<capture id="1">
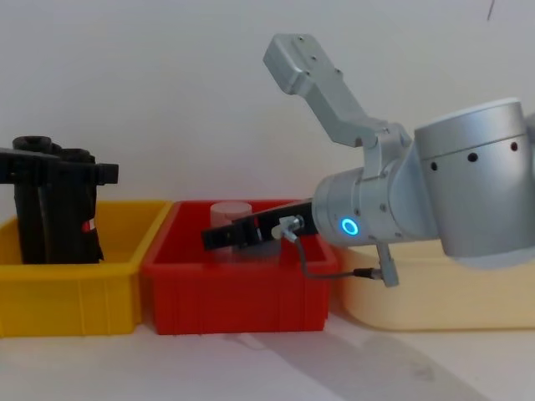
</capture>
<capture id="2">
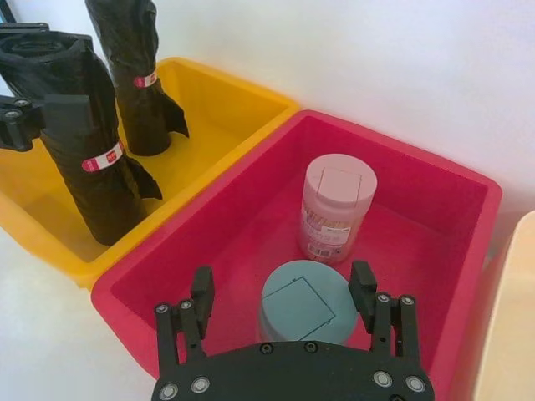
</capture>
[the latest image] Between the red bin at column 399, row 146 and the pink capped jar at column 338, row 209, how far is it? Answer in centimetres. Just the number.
10.5
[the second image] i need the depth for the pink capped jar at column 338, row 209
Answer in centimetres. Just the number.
22.0
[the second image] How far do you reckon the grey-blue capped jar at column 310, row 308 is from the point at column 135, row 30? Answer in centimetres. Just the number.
25.1
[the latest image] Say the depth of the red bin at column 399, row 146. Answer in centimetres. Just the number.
28.1
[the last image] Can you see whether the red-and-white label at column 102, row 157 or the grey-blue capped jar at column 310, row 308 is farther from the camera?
red-and-white label
